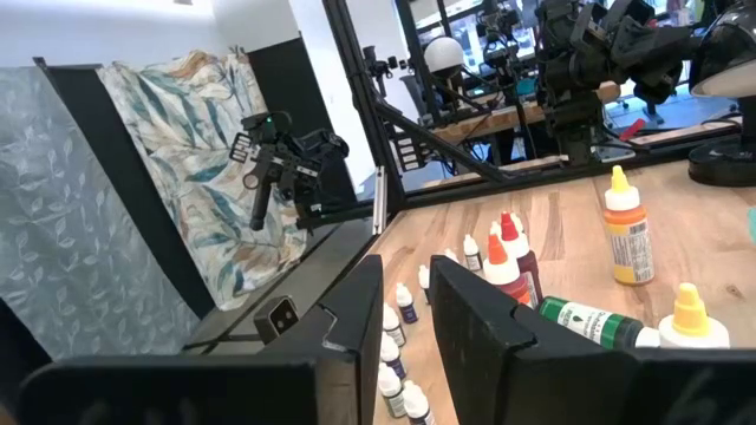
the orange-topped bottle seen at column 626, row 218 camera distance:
0.355 m
